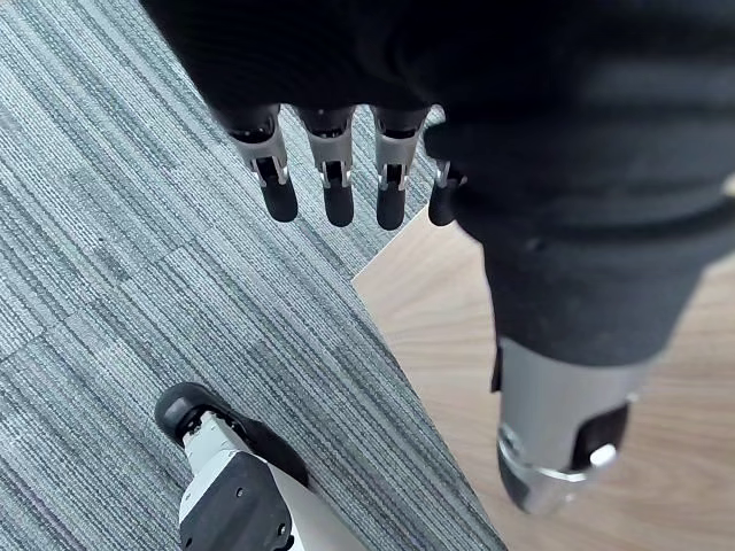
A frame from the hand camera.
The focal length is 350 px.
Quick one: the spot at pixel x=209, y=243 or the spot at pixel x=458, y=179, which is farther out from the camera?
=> The spot at pixel x=209, y=243
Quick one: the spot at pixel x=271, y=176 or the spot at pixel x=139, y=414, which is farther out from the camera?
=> The spot at pixel x=139, y=414
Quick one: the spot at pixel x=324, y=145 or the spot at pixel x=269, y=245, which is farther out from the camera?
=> The spot at pixel x=269, y=245
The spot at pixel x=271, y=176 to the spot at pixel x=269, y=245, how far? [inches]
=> 13 inches
